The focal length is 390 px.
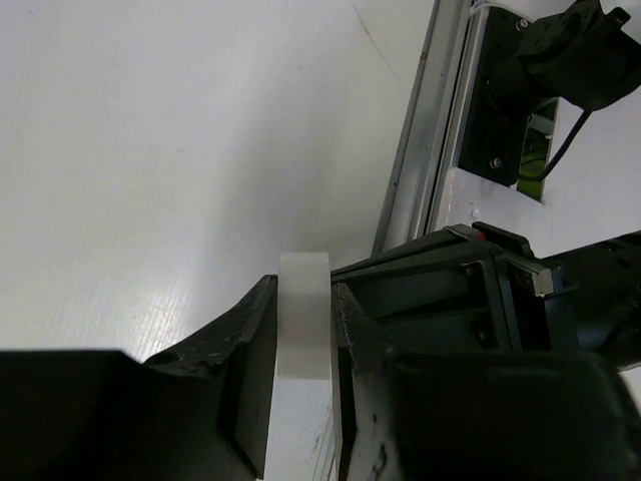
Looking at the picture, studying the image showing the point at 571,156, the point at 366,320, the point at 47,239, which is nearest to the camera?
the point at 366,320

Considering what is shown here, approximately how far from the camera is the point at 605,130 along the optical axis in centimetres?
48.4

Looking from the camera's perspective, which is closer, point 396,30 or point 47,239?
point 47,239

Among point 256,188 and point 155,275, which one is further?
point 256,188

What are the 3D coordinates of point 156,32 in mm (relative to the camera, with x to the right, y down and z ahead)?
(-146, -189, 347)

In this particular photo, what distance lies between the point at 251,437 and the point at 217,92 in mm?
331

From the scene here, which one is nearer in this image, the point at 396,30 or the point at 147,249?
the point at 147,249

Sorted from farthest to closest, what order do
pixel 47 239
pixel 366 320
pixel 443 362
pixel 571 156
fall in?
pixel 571 156
pixel 47 239
pixel 366 320
pixel 443 362

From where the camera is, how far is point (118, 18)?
13.38 inches

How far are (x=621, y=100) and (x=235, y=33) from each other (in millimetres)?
481

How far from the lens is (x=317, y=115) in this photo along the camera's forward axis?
15.09 inches

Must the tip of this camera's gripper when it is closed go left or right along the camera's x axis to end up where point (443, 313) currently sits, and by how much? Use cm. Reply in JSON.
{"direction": "right", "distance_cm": 5.9}

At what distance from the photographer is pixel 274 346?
13.5 centimetres

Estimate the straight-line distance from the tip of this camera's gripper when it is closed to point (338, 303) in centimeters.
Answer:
3.5

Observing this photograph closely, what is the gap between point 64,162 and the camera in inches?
12.57

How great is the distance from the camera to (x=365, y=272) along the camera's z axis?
17.0 centimetres

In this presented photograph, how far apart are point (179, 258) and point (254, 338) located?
26.5cm

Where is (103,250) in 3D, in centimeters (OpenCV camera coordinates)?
(-17.9, 0.5, 32.2)

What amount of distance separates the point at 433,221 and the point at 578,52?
184 millimetres

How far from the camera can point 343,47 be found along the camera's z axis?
1.302 ft

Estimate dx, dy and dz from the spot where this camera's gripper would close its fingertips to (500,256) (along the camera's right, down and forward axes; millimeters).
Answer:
(77, -12, 6)

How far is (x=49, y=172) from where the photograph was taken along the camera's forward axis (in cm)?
31.6

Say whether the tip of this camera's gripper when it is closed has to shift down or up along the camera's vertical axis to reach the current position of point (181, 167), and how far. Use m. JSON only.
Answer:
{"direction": "up", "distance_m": 0.084}

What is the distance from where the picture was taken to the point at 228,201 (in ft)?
1.158

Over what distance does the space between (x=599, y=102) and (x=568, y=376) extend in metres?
0.389

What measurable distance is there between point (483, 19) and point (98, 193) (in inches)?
17.27

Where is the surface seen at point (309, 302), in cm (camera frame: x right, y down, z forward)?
(-0.4, 2.0, 13.8)
